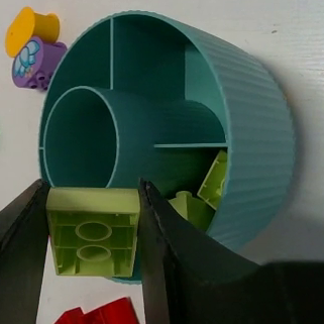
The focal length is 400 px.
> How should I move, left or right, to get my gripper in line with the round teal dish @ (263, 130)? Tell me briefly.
Right, that's it.
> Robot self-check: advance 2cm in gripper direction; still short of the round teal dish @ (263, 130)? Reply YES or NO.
YES
